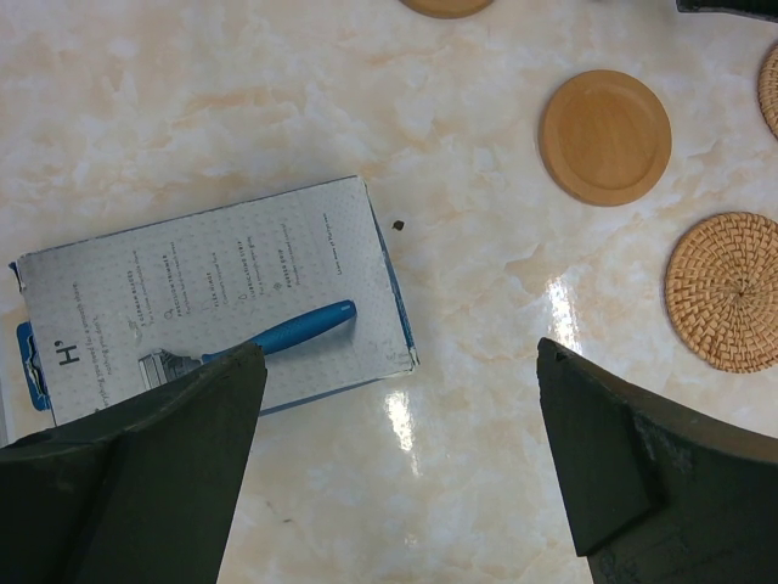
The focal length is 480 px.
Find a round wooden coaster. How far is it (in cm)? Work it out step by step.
Location: (605, 139)
Edge pixels: (605, 71), (605, 205)
Size in pixels = 205 - 71 = 134 px
Real size ~ 8.9 cm
Distance = focal length * real size / size in pixels = 480 * 8.9 / 134 = 31.9 cm
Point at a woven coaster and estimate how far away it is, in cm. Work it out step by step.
Location: (722, 270)
Edge pixels: (721, 214), (721, 369)
Size in pixels = 369 - 214 = 155 px
Real size ~ 10.3 cm
Distance = focal length * real size / size in pixels = 480 * 10.3 / 155 = 31.9 cm
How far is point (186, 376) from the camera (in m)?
0.11
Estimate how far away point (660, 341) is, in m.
0.31
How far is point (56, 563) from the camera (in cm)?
6.6
